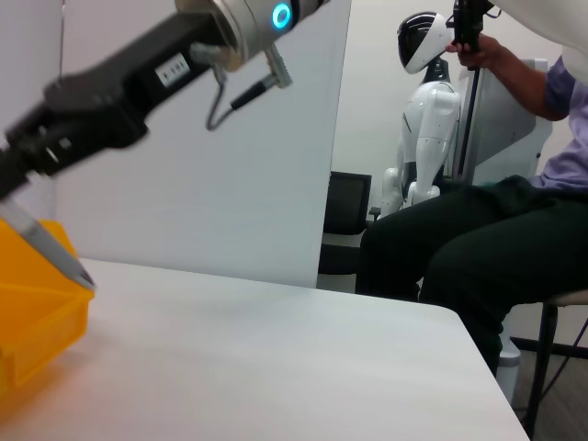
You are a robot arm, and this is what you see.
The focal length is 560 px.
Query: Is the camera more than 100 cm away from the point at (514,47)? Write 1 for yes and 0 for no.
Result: 1
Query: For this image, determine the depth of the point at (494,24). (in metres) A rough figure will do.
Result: 2.49 m.
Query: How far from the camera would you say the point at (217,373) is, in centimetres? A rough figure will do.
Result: 50 cm.
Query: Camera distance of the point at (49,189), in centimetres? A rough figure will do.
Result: 82 cm.
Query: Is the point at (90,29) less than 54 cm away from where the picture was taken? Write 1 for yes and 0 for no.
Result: 0
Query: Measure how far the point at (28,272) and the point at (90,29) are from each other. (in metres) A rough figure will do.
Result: 0.44 m.
